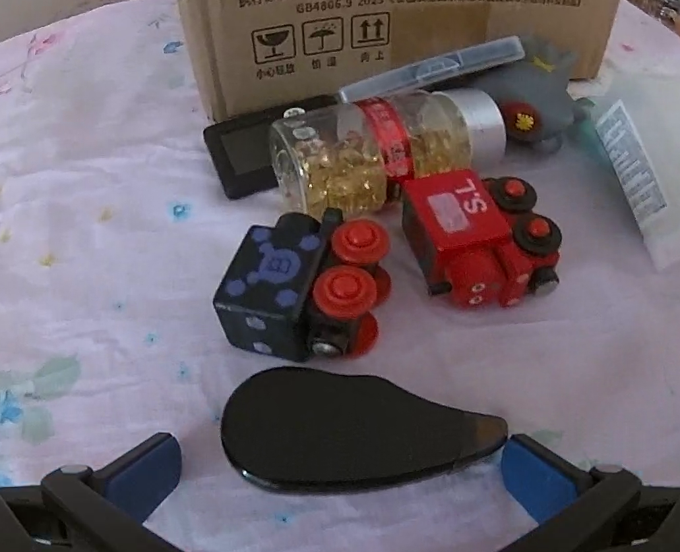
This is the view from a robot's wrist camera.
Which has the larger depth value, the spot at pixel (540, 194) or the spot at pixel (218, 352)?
My answer is the spot at pixel (540, 194).
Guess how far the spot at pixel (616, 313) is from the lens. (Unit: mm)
Maybe 175 millimeters.
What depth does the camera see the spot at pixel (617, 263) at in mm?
Its depth is about 191 millimeters.
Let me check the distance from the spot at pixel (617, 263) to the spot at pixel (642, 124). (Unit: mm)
Around 63 millimeters, point to point.
